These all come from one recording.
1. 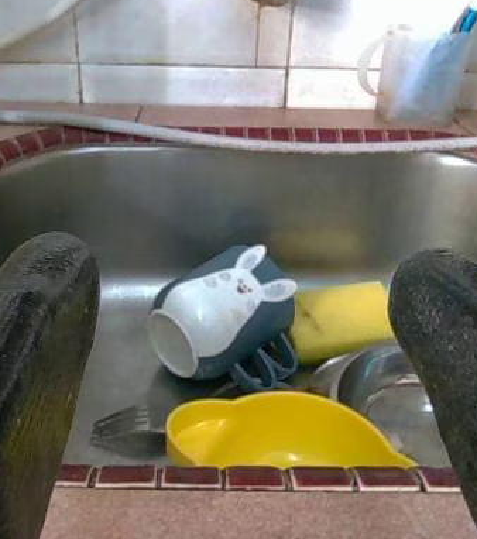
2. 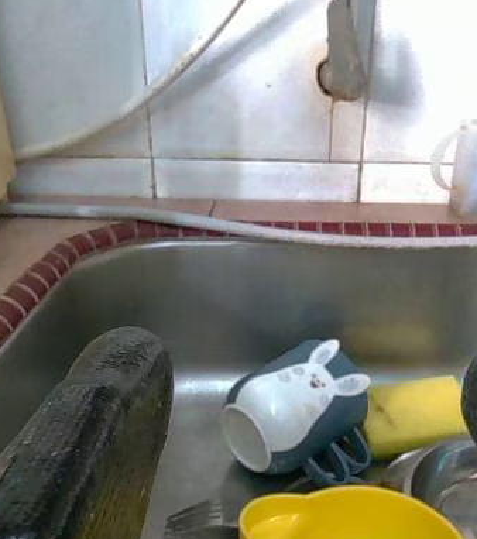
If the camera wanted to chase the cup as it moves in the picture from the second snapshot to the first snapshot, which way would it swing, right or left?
left
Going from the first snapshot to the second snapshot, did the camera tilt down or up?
up
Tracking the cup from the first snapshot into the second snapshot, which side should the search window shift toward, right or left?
right
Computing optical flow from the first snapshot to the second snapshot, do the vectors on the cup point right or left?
right
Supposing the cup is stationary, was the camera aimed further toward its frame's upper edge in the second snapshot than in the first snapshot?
yes
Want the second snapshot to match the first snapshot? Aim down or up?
down
